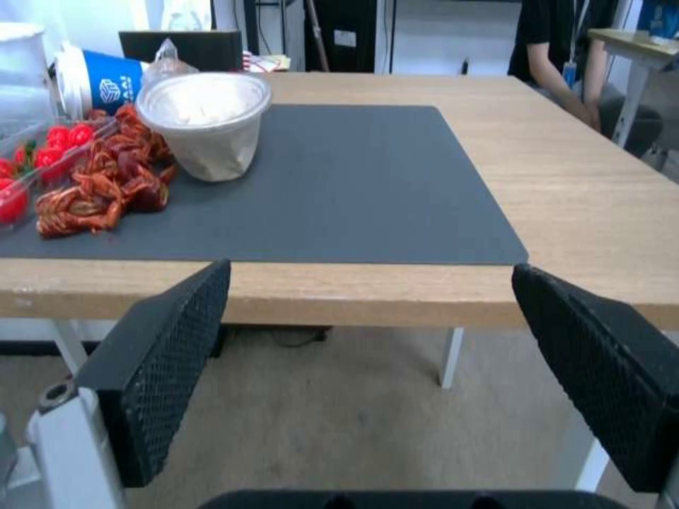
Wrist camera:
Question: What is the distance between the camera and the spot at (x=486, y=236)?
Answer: I'd say 30.3 cm.

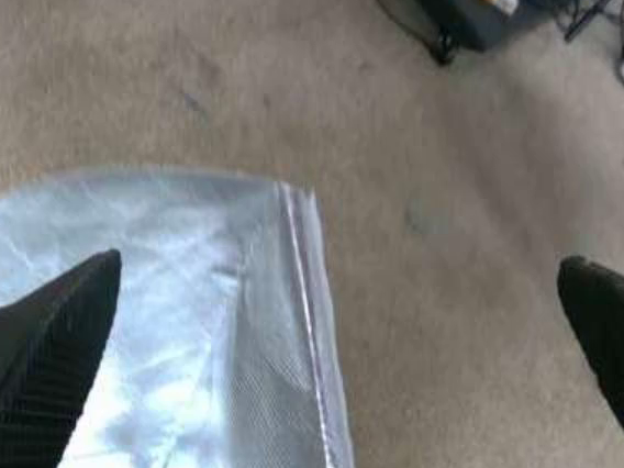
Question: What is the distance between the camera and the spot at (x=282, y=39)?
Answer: I'd say 72.8 cm.

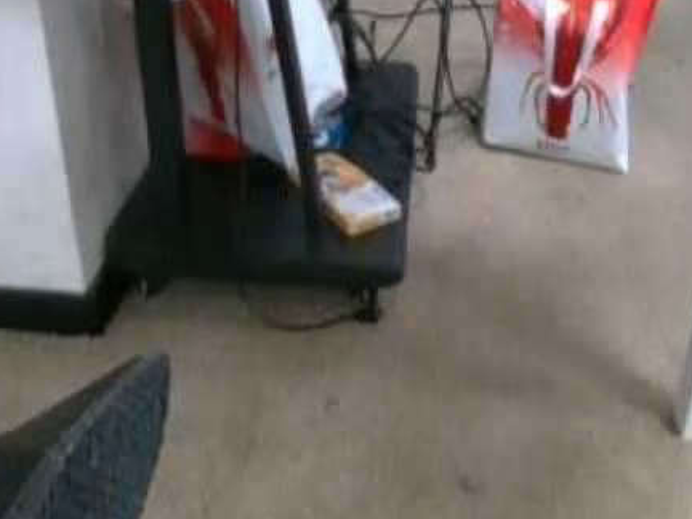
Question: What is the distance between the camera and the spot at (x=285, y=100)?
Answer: I'd say 116.1 cm.

